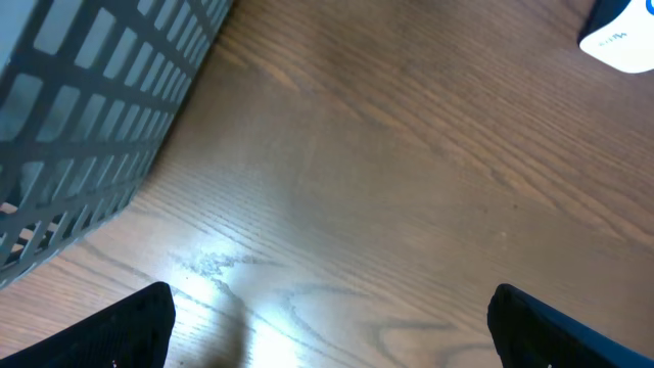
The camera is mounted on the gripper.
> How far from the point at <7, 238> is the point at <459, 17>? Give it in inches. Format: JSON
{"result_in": 16.7}
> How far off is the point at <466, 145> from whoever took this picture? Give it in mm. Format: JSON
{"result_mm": 387}
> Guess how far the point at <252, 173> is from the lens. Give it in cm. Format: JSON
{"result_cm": 36.2}
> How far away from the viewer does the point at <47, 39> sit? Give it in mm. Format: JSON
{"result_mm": 113}
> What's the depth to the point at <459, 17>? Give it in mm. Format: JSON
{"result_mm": 372}
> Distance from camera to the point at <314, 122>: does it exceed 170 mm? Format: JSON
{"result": true}
